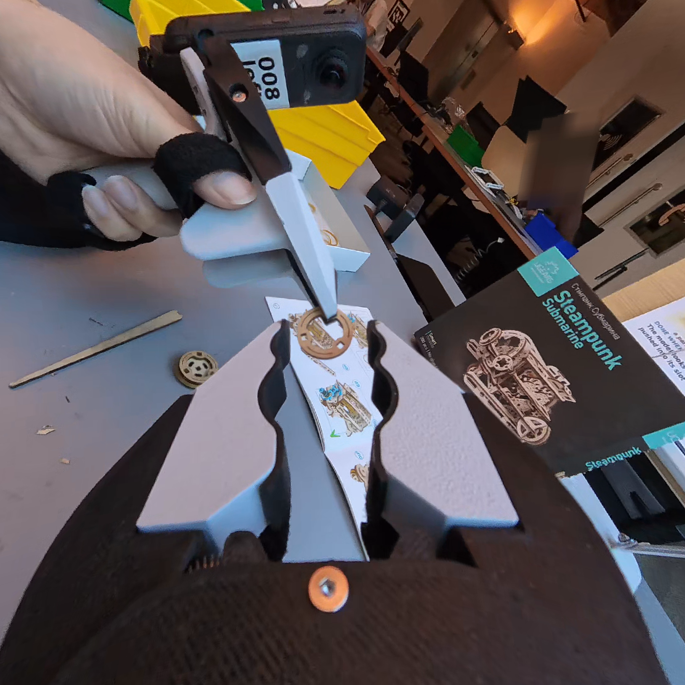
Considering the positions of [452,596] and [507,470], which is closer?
[452,596]

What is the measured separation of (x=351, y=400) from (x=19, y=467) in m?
0.214

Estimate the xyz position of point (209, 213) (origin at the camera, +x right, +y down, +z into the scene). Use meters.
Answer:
(-0.062, -0.059, 0.157)

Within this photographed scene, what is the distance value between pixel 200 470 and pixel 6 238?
0.241 m

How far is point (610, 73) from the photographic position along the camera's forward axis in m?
3.915

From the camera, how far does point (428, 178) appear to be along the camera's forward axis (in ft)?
7.924

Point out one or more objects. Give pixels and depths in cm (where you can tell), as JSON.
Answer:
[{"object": "black kit box", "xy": [559, 373], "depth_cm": 32.2}, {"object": "grey table", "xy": [61, 298], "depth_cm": 20.8}, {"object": "flat wooden ring disc", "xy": [320, 333]}, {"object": "thin wooden stick", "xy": [96, 349], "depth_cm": 19.9}]

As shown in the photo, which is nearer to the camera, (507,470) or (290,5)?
(507,470)

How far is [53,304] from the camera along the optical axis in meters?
0.203

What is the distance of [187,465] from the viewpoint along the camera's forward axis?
0.236ft

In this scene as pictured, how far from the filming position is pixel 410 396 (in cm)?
9.3

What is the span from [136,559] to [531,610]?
62 millimetres

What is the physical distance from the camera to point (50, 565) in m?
0.054

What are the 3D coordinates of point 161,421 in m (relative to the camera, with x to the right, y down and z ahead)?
(-0.045, 0.020, 0.083)

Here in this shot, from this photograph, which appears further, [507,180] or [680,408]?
[507,180]

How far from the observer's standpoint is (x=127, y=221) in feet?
0.577

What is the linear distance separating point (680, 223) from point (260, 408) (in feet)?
15.988

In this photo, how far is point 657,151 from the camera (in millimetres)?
3579
